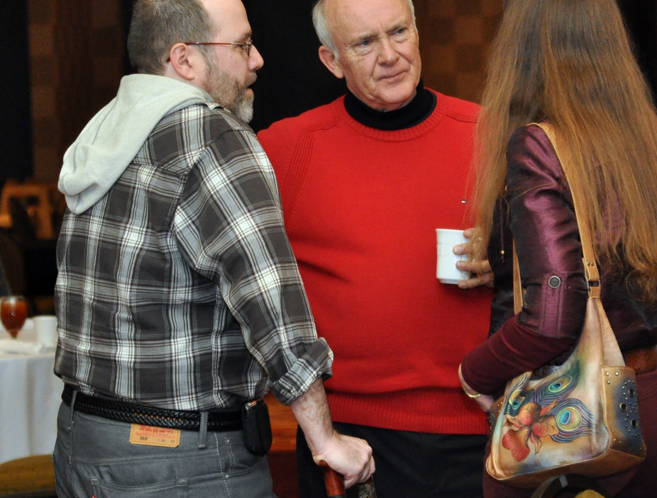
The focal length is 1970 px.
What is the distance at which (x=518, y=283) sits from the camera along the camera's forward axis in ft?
10.0

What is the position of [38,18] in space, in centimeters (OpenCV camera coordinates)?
(-278, -220, 1888)

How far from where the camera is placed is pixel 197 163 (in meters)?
3.02

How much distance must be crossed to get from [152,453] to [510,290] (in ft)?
2.11

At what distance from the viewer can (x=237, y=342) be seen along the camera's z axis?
123 inches

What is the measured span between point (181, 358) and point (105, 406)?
0.55 feet

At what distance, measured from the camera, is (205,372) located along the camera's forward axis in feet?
10.1

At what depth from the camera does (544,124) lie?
3001mm

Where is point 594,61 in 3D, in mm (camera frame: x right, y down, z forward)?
(413, -292, 3056)

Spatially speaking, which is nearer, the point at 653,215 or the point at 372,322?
the point at 653,215

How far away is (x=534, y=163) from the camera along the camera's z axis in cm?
294

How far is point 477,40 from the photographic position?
67.4 feet

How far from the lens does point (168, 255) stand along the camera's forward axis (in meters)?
3.04

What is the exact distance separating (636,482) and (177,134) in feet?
2.94

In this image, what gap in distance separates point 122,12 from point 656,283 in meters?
16.9

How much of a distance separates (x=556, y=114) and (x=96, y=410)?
2.84 ft

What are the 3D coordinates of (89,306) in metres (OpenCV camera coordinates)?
(-0.38, 0.09, 3.17)

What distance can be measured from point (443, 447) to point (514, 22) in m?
1.00

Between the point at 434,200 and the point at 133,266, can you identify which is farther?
the point at 434,200

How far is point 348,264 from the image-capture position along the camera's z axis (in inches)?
152
